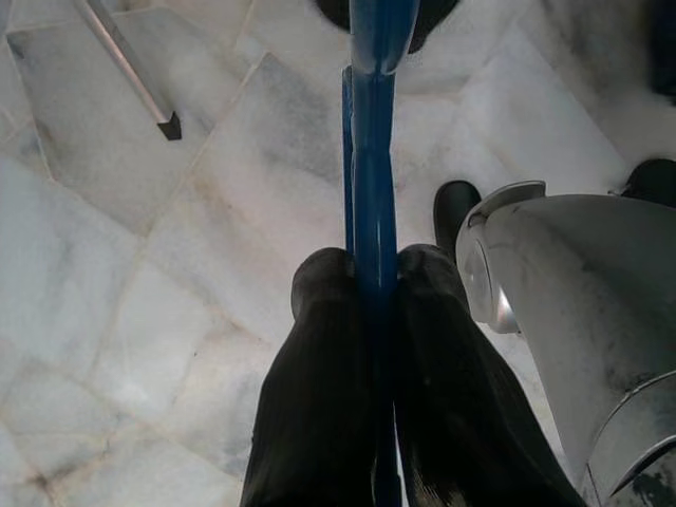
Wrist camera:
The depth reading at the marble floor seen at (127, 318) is 0.675 m.
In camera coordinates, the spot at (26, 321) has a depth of 0.705 m.
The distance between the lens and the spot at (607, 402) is 0.133 m.
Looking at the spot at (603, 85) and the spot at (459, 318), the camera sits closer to the spot at (459, 318).
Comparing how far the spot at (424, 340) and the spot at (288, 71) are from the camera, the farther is the spot at (288, 71).
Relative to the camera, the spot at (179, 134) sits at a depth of 0.595 m.
